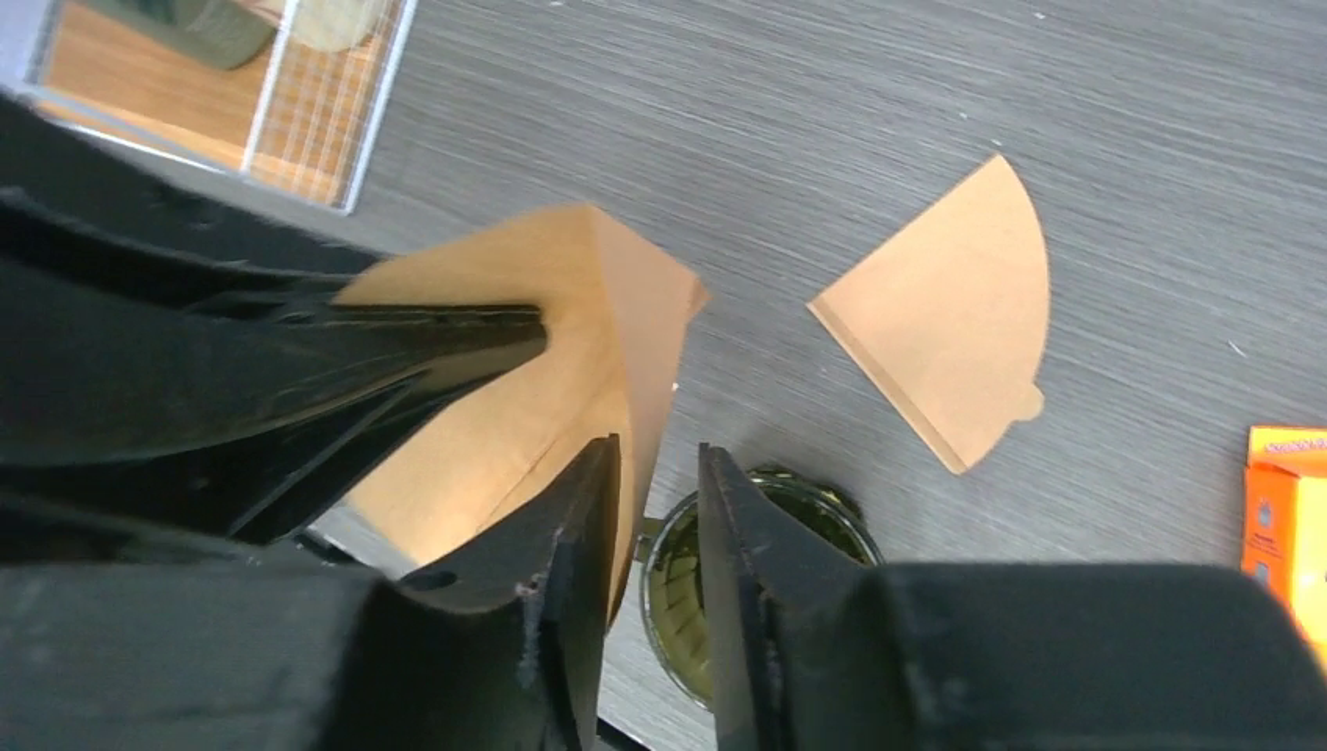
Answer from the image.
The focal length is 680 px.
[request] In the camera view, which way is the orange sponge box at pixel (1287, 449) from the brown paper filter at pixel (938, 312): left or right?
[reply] Right.
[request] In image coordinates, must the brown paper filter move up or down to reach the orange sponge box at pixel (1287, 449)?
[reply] Down.
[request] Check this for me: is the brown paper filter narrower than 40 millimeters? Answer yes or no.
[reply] No.
